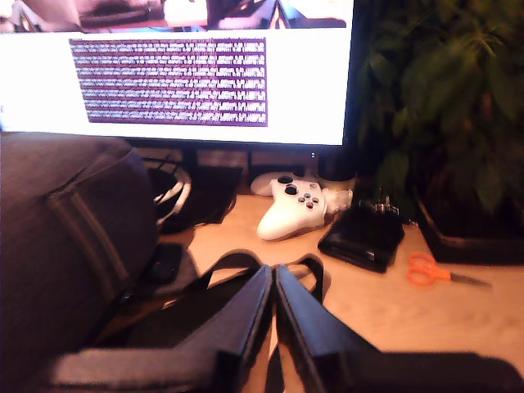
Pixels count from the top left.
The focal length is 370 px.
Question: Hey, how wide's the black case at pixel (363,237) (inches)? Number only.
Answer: 3.7

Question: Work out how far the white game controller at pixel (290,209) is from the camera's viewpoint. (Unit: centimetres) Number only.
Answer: 54.1

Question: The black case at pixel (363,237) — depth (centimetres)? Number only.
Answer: 51.5

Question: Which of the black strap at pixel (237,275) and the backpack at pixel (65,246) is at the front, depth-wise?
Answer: backpack

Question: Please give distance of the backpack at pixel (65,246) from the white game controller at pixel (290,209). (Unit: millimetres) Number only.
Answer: 298

